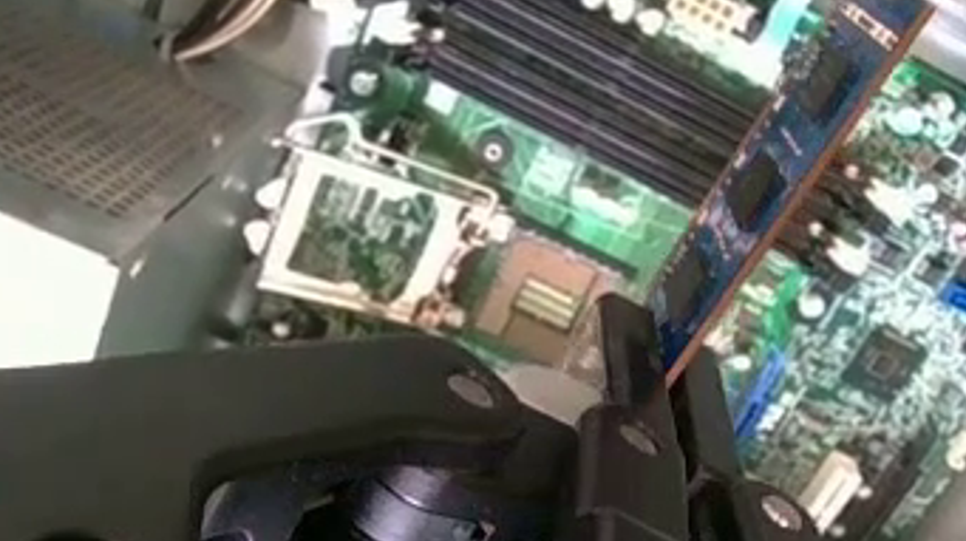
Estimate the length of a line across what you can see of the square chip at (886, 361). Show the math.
Actual size ≈ 2.3 cm
Edges: (864, 392), (904, 337)
Size in the image = √((904 − 864)² + (392 − 337)²) = 68 px
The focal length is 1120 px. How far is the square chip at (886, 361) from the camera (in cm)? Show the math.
Depth = focal length × actual size / size in the image = 1120 × 2.3 / 68 = 37.9 cm
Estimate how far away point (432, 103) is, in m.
0.336
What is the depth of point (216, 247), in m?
0.307
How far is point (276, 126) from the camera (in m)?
0.318
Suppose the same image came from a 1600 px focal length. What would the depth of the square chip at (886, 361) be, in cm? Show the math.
Depth = focal length × actual size / size in the image = 1600 × 2.3 / 68 = 54.1 cm
